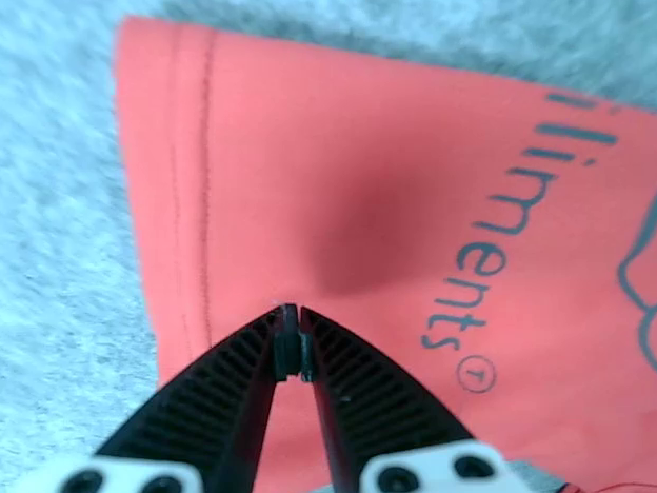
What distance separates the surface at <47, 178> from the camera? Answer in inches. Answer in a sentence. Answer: In camera coordinates, the surface at <47, 178> has a depth of 4.9in.
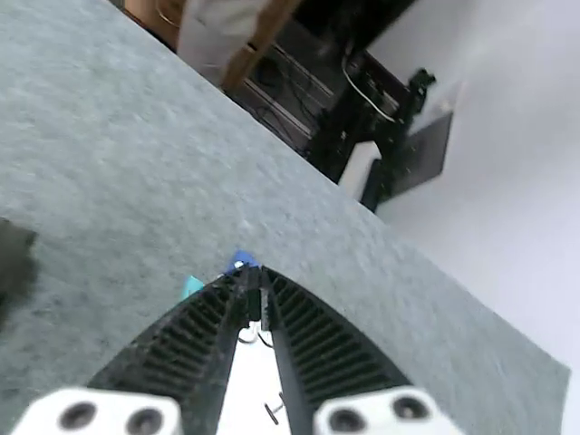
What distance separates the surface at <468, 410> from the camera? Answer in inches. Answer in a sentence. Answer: In camera coordinates, the surface at <468, 410> has a depth of 17.2in.
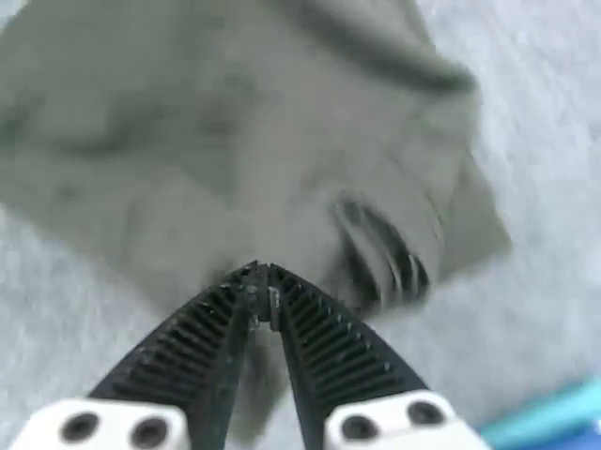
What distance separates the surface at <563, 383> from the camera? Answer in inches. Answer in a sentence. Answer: In camera coordinates, the surface at <563, 383> has a depth of 9.2in.
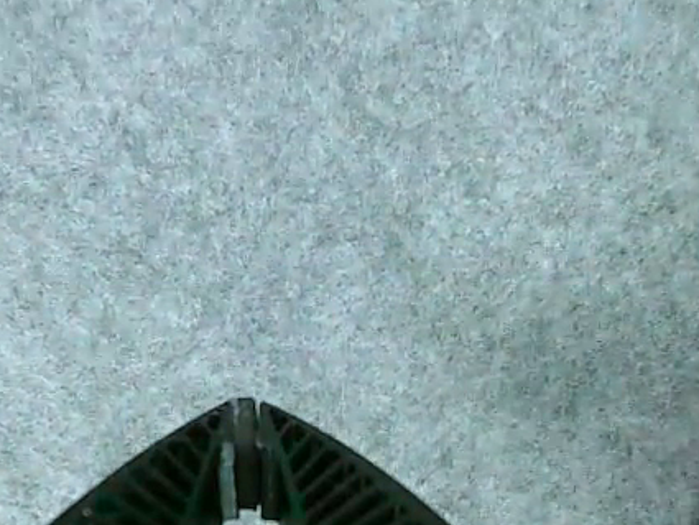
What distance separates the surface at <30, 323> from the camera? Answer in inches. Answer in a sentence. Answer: In camera coordinates, the surface at <30, 323> has a depth of 8.6in.
